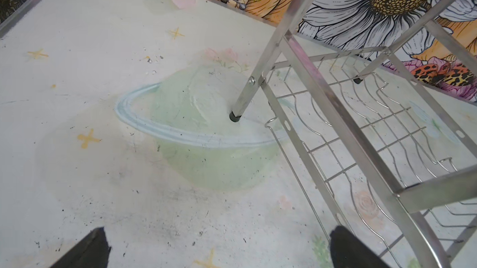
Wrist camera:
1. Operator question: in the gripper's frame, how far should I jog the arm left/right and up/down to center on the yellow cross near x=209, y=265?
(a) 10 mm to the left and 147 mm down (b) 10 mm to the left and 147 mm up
(a) 10 mm to the left and 147 mm down
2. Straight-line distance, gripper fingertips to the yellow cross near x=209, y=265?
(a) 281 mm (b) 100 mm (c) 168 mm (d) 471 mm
(c) 168 mm
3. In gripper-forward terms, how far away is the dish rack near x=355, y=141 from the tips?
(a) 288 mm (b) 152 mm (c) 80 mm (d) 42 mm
(c) 80 mm
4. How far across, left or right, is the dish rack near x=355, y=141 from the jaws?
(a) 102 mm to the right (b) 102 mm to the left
(a) 102 mm to the right
